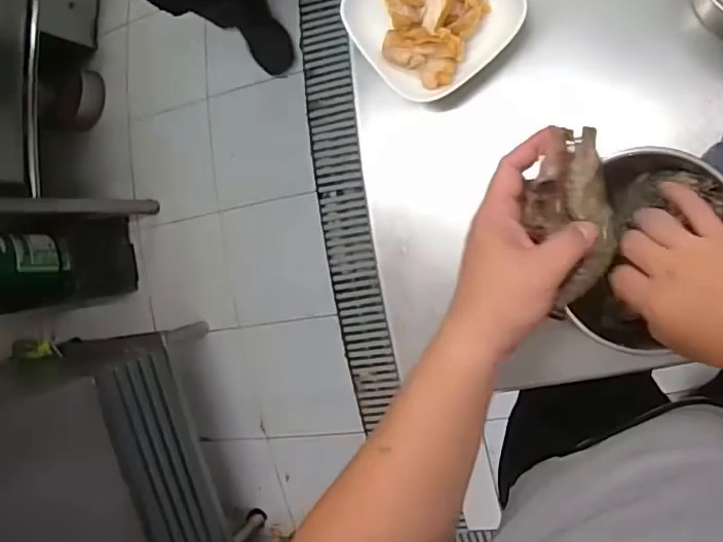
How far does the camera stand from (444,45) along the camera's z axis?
0.549 meters

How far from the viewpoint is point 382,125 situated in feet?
2.024

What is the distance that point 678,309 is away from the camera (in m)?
0.401

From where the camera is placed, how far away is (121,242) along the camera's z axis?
69.87 inches

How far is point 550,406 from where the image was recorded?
768mm

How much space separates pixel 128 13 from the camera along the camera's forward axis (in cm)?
179.4

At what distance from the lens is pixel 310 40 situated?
156.1 centimetres

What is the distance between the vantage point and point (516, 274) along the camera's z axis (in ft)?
1.340
